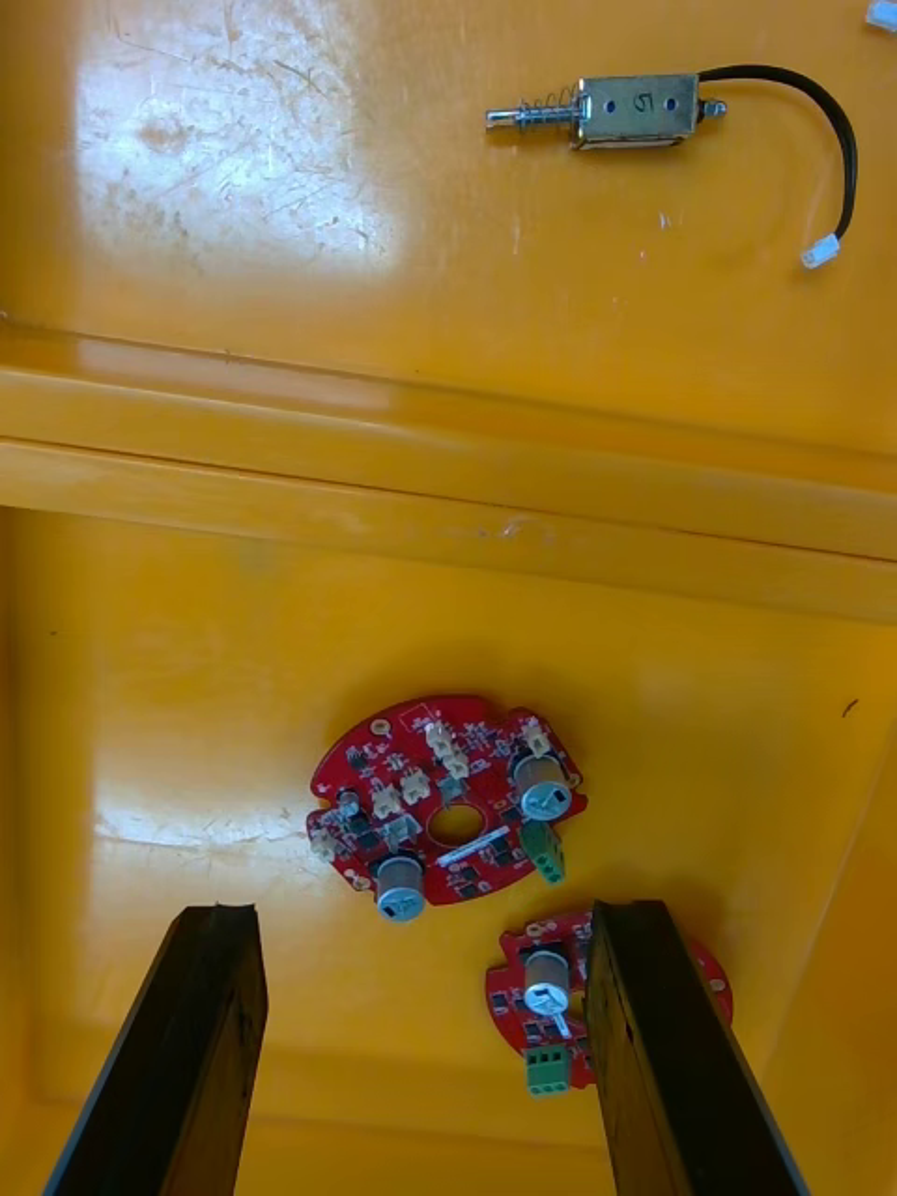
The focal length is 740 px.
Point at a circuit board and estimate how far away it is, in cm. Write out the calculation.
Position in the image: (382, 787)
Endpoints: (310, 843), (569, 757)
Apparent size = √((569 - 310)² + (843 - 757)²) = 273 px
Physical size ≈ 9.2 cm
Depth = focal length · physical size / apparent size = 740 · 9.2 / 273 = 24.9 cm
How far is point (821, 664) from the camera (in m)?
0.244
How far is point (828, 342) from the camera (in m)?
0.214
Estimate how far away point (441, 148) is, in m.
0.198
